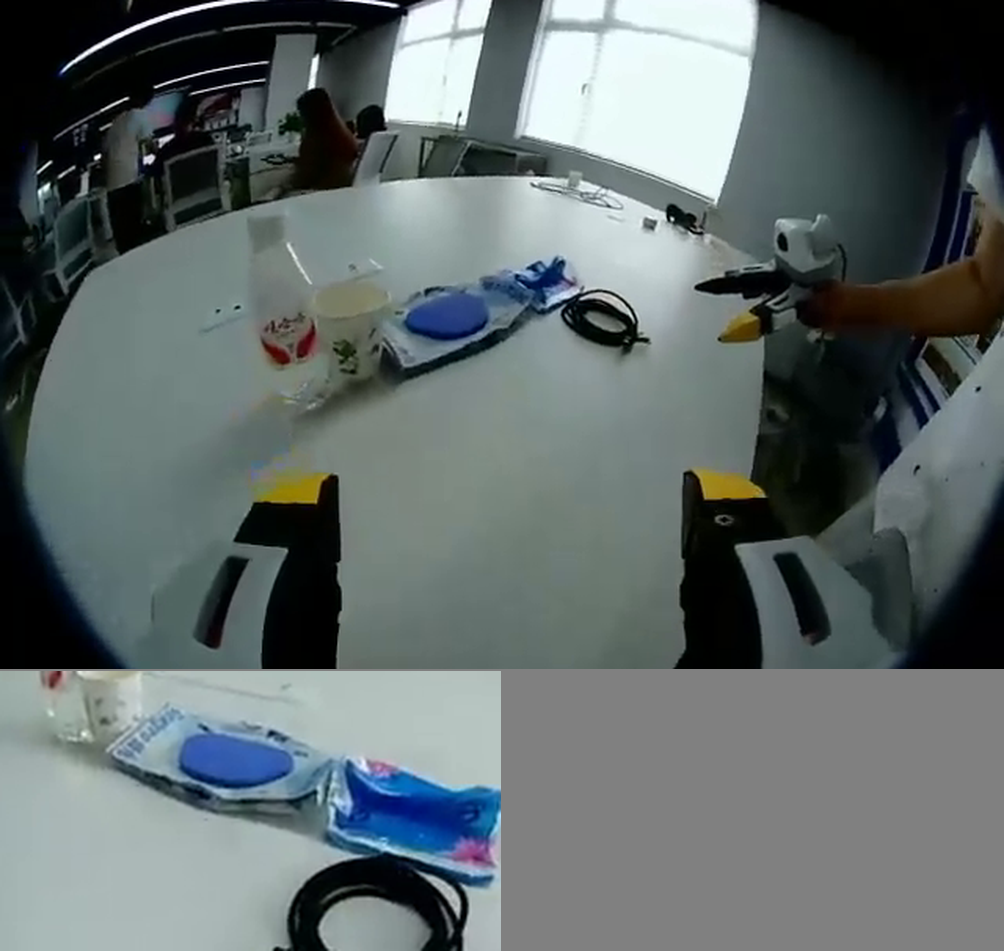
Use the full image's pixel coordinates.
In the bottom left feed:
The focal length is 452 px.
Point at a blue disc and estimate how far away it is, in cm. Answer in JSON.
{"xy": [226, 761], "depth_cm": 40.9}
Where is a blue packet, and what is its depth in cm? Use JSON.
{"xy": [418, 819], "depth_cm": 33.9}
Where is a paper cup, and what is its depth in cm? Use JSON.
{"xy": [112, 701], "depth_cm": 41.2}
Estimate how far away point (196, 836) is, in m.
0.342
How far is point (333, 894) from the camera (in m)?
0.286
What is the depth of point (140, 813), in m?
0.366
